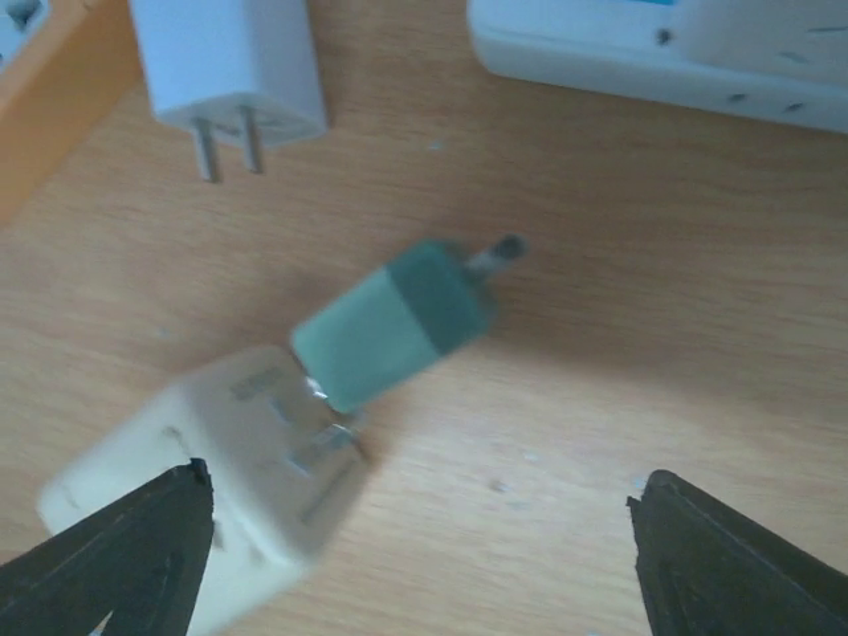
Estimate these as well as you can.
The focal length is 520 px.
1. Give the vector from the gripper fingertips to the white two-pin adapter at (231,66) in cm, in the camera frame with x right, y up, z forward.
(-4.2, 8.8, 1.8)
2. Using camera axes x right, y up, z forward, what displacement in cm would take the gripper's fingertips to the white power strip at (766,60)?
(6.6, 8.2, 0.3)
